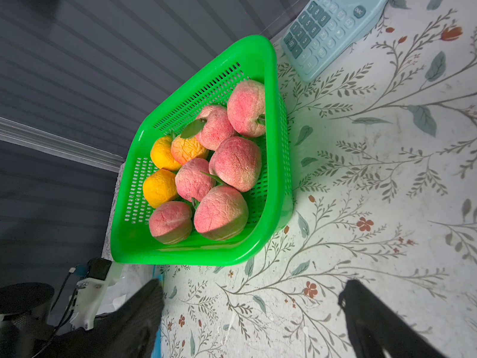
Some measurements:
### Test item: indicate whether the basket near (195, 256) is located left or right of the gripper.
Left.

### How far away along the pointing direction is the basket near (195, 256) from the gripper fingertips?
9.5 centimetres.

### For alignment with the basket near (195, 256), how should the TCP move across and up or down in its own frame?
6.7 centimetres to the left, then 8.1 centimetres down.

